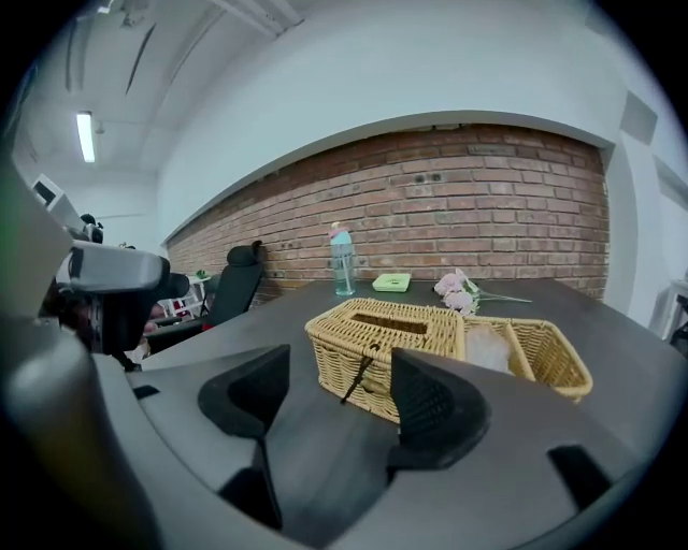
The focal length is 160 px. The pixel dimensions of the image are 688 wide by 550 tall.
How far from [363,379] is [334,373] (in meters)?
0.048

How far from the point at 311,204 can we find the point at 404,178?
49.1cm

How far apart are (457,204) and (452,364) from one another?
2.406ft

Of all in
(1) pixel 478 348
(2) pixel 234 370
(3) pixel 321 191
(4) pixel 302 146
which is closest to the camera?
(2) pixel 234 370

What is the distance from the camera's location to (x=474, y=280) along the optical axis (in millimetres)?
568

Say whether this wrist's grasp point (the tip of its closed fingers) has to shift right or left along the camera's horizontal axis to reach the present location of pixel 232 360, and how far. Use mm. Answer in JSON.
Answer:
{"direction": "left", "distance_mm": 41}

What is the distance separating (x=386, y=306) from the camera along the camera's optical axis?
246mm

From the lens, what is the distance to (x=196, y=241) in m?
1.581

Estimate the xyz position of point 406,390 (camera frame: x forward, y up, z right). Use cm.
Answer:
(7.3, -6.5, 3.5)

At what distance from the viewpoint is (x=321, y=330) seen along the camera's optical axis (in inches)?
7.59

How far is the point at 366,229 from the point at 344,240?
0.734 ft

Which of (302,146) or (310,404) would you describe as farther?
(302,146)

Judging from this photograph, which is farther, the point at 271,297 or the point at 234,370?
the point at 271,297

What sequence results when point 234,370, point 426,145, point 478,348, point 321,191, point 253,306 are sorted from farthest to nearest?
1. point 253,306
2. point 321,191
3. point 426,145
4. point 478,348
5. point 234,370

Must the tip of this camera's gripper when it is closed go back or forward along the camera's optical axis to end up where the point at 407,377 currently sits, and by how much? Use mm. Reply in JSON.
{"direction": "back", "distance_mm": 34}

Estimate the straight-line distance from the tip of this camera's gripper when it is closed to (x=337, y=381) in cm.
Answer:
11.9

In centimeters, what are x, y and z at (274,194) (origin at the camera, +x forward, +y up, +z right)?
(93.3, 48.2, -42.6)

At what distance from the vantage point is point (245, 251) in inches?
36.90

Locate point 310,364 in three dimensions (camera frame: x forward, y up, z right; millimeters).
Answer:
(263, -167, -57)

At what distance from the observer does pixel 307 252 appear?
91.1cm

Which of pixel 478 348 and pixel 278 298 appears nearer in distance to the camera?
pixel 478 348

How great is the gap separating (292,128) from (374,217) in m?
0.624

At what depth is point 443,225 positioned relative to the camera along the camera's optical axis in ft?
1.987

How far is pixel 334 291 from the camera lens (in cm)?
66.7

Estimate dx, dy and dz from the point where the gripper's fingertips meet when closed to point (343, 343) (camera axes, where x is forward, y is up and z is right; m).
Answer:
(0.056, -0.023, 0.008)

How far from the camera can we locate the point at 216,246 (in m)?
1.356

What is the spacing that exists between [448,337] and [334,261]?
0.487m
